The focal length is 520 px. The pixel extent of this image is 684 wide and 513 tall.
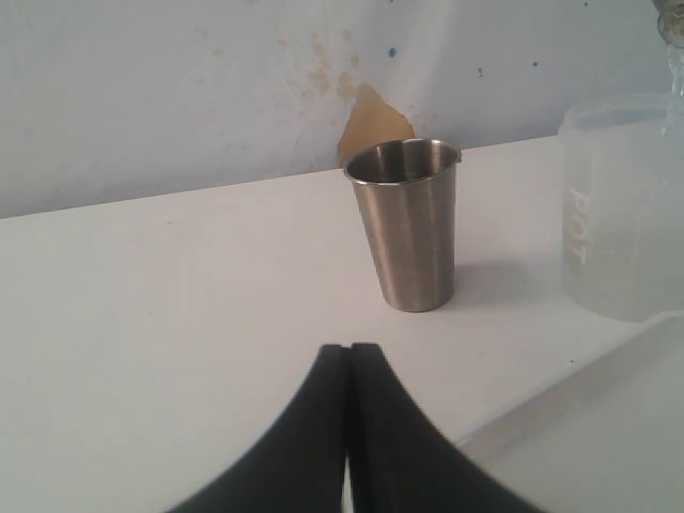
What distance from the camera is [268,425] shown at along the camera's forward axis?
0.36 metres

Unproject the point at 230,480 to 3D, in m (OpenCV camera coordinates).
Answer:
(-0.014, 0.031, 0.066)

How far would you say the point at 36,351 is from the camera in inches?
18.93

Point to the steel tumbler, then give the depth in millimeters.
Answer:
(406, 223), 389 millimeters

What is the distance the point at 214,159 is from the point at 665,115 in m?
0.59

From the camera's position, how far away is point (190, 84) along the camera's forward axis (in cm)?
74.1

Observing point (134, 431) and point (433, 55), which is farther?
point (433, 55)

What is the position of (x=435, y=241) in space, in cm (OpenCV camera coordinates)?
(7.3, 0.6, 40.5)

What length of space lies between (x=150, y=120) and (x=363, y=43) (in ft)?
1.07

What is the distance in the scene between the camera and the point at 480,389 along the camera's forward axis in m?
0.36

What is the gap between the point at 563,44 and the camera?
2.293 feet

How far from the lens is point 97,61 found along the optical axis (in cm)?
72.3

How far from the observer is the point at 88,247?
2.153 feet

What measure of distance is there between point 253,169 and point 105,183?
0.23 metres

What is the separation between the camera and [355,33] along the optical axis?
2.306ft

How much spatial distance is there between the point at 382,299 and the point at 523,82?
1.410 feet

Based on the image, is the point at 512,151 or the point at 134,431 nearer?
the point at 134,431

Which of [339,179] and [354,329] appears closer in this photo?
[354,329]
